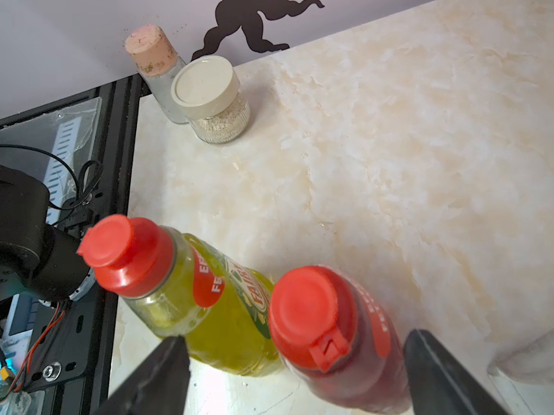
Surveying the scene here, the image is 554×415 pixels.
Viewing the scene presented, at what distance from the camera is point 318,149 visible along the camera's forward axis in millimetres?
366

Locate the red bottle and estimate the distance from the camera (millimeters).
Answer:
(344, 341), 92 millimeters

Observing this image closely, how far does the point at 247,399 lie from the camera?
0.917ft

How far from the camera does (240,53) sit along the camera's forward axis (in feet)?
1.709

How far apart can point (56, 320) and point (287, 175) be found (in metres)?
0.274

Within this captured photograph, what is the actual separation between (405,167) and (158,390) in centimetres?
30.9

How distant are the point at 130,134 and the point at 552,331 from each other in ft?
1.698

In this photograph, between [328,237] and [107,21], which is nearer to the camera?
[328,237]

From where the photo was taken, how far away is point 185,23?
1.536 feet

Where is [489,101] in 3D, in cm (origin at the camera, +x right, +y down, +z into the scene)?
(24.7, -11.6, 33.5)

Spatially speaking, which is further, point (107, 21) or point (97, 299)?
point (107, 21)

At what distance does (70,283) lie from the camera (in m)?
0.334

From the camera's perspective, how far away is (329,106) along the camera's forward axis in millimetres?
390

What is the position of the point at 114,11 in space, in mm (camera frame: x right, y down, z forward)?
(-235, -267, 443)

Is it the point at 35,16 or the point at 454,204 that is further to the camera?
the point at 35,16

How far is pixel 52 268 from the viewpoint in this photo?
12.36 inches

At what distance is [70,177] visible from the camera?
441 mm

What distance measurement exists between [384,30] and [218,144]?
11.29 inches
